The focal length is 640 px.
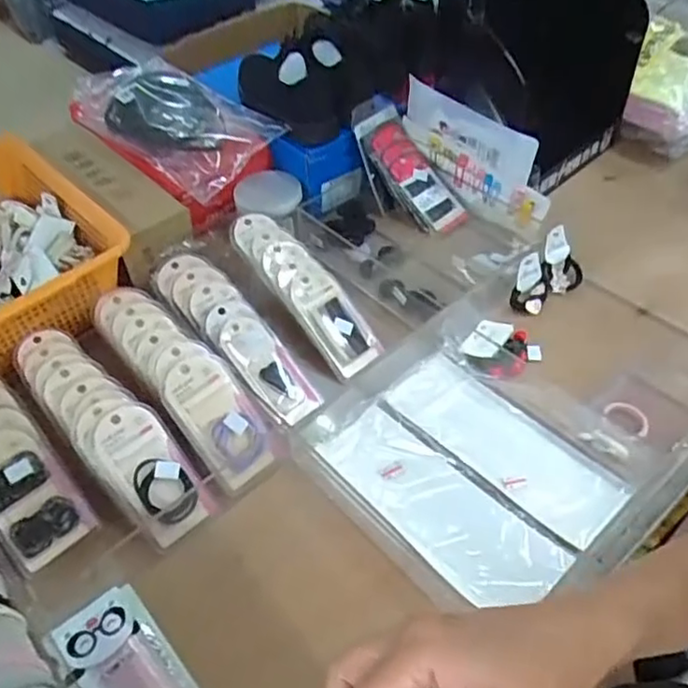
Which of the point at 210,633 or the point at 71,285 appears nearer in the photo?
the point at 210,633

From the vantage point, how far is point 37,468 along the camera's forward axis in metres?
0.635

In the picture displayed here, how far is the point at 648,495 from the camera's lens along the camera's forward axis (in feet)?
2.003

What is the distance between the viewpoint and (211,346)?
0.719 m

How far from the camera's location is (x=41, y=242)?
79.5 centimetres

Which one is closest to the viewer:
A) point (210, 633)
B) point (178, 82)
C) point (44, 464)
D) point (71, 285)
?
point (210, 633)

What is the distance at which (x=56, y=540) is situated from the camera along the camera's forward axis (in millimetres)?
622

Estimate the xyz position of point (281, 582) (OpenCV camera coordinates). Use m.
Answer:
(-0.060, 0.229, 0.611)

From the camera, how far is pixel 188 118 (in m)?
0.921

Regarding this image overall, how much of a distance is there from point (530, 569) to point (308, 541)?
212mm

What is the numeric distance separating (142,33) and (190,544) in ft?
7.621

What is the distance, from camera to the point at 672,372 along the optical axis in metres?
0.736

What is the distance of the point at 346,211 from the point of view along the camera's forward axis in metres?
0.942

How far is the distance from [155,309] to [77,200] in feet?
0.652

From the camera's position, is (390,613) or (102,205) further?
(102,205)

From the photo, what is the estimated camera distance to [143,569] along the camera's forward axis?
0.604 meters

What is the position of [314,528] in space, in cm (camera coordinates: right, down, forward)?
(-3.0, 18.5, 63.6)

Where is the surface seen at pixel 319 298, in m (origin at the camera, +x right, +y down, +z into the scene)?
(-0.029, -0.056, 0.774)

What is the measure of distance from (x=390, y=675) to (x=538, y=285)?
0.630m

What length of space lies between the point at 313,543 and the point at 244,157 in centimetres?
53.9

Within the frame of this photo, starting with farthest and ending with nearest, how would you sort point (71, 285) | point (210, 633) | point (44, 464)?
point (71, 285)
point (44, 464)
point (210, 633)

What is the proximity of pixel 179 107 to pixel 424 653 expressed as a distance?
850 mm

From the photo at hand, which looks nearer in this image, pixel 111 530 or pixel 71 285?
pixel 111 530
